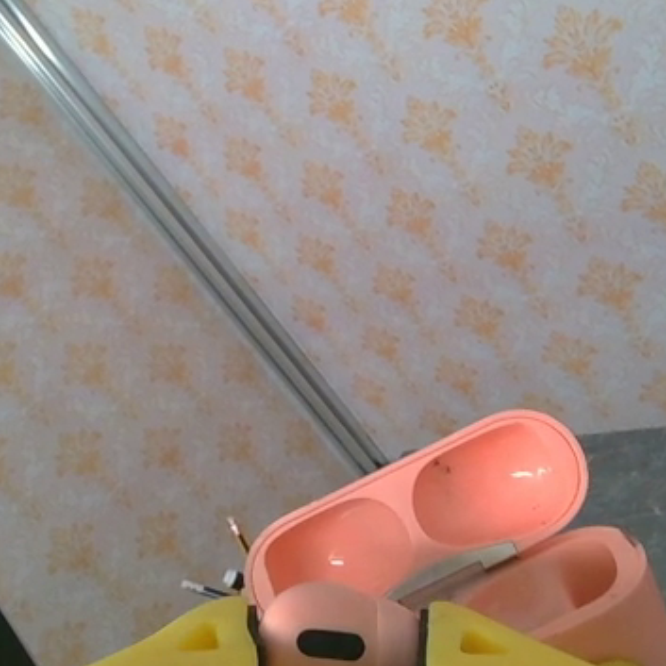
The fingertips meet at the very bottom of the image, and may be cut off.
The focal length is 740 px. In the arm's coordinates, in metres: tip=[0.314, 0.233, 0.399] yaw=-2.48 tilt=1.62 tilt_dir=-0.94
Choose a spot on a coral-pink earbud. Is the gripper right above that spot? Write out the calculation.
Coral-pink earbud: at (329, 648)
Going straight down, the gripper lands at: (353, 644)
Error right in the image: about 0.003 m
Error up in the image: about -0.010 m
Image right, in the arm's axes = (cos(yaw), sin(yaw)) = (cos(-2.48), sin(-2.48)) = (-0.789, -0.614)
Image up, in the arm's axes = (-sin(yaw), cos(yaw)) = (0.614, -0.789)
Move = error right * image right + error up * image up = 0.003 * (-0.789, -0.614) + (-0.010) * (0.614, -0.789) = (-0.009, 0.006) m
Target = tip + move = (0.314, 0.233) + (-0.009, 0.006) = (0.305, 0.239) m
Distance to move = sqrt((-0.009)^2 + 0.006^2) = 0.011 m
Lined up (within 0.02 m)? 0.011 < 0.02, so yes
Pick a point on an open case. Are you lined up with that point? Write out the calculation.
Open case: at (495, 534)
Going straight down, the gripper lands at: (353, 644)
Error right in the image: about 0.016 m
Error up in the image: about 0.032 m
Image right, in the arm's axes = (cos(yaw), sin(yaw)) = (cos(-2.48), sin(-2.48)) = (-0.789, -0.614)
Image up, in the arm's axes = (-sin(yaw), cos(yaw)) = (0.614, -0.789)
Move = error right * image right + error up * image up = 0.016 * (-0.789, -0.614) + 0.032 * (0.614, -0.789) = (0.007, -0.035) m
Target = tip + move = (0.314, 0.233) + (0.007, -0.035) = (0.321, 0.198) m
Distance to move = sqrt(0.007^2 + (-0.035)^2) = 0.036 m
Lined up (within 0.02 m)? 0.036 >= 0.02, so no
